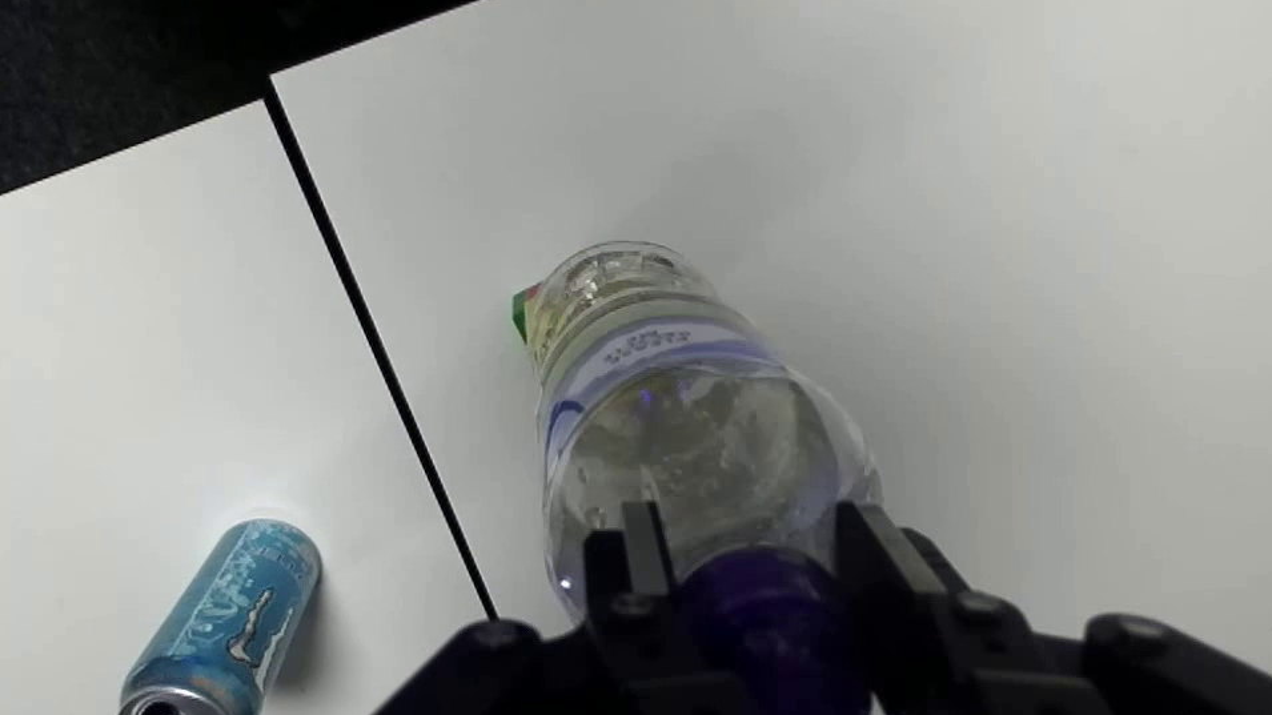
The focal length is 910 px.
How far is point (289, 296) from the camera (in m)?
0.52
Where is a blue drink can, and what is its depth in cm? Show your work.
Pixel: (204, 671)
Edge pixels: (165, 621), (275, 675)
Size in pixels = √((275 - 165)² + (675 - 621)²) = 123 px
Actual size ≈ 6.1 cm
Distance from the camera = focal length · actual size / size in pixels = 910 · 6.1 / 123 = 45.1 cm
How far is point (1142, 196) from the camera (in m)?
0.52
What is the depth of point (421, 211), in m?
0.50
